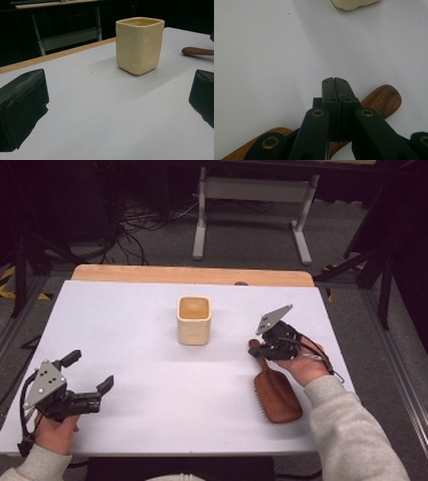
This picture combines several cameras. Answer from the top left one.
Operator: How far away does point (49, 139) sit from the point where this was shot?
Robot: 19.7 centimeters.
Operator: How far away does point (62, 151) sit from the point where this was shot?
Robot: 18.2 centimeters.
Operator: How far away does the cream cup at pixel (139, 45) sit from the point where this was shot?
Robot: 28.5 centimeters.
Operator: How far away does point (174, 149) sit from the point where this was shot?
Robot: 17.8 centimeters.
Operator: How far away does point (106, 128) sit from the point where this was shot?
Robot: 20.9 centimeters.
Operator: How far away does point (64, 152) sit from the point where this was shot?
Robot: 18.1 centimeters.
